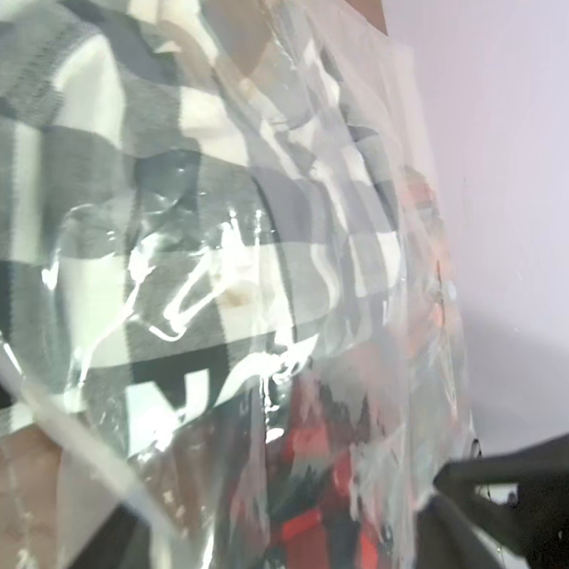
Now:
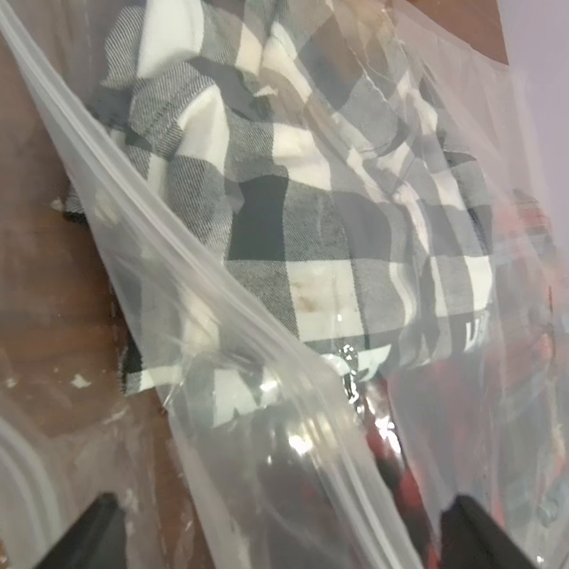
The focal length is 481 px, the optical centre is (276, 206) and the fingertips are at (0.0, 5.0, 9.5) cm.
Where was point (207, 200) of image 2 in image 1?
[100, 183]
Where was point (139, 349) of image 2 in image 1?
[0, 379]
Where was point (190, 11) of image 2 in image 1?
out of view
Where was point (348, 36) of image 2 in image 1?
out of view
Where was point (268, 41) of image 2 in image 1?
out of view
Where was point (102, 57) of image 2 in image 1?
out of view
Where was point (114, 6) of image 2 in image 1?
out of view
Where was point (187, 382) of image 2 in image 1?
[90, 406]
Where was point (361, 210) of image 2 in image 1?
[282, 188]
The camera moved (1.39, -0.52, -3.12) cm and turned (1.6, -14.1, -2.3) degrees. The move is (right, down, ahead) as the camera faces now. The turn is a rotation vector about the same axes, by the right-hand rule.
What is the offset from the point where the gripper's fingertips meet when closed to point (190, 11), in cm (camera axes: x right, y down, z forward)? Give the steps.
Same point in image 1: out of view, so can't triangulate
Depth by eye ~ 20.2 cm
Right of the camera ~ -3.6 cm
Down from the camera ~ -7.7 cm
From the fingertips = (right, down, depth) - fingertips = (-3.6, -7.7, 20.2) - (0.0, 5.0, 9.5) = (-3.6, -12.7, 10.7) cm
Would closing now pinch that exact spot? no
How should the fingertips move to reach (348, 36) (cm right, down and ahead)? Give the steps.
Same point in image 1: out of view, so can't triangulate
Depth by eye ~ 30.7 cm
Right of the camera ~ 4.6 cm
Down from the camera ~ -10.1 cm
From the fingertips = (right, down, depth) - fingertips = (4.6, -10.1, 30.7) - (0.0, 5.0, 9.5) = (4.6, -15.1, 21.2) cm
Would closing now pinch that exact spot? no
